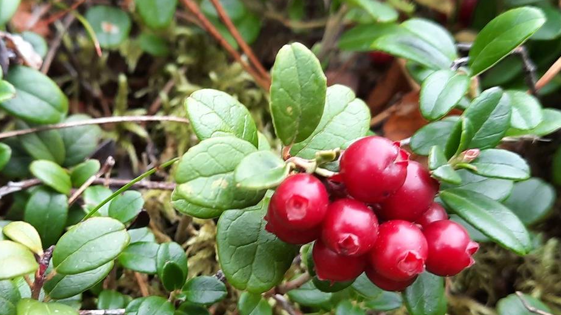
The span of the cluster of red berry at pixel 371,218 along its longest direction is 27 millimetres.
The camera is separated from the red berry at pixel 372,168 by 94 millimetres.
